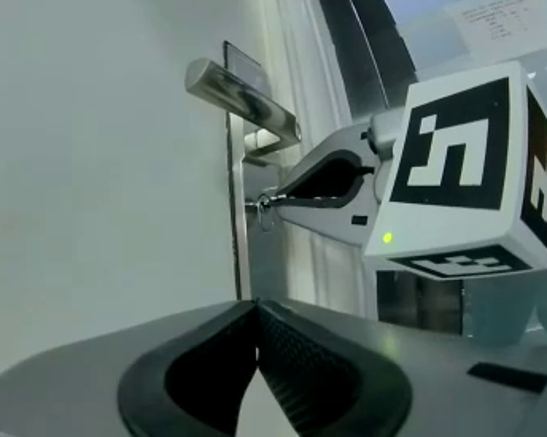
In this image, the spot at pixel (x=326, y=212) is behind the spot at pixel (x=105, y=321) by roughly 1.9 in.
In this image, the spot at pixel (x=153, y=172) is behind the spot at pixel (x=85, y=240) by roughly 1.6 in.
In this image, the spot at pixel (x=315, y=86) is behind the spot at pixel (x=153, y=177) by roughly 6.6 in.
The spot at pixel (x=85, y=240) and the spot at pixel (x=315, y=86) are 13.6 in apart.
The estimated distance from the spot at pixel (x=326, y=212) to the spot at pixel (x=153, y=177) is 5.0 in.
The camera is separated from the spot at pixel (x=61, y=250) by 4.1 in.
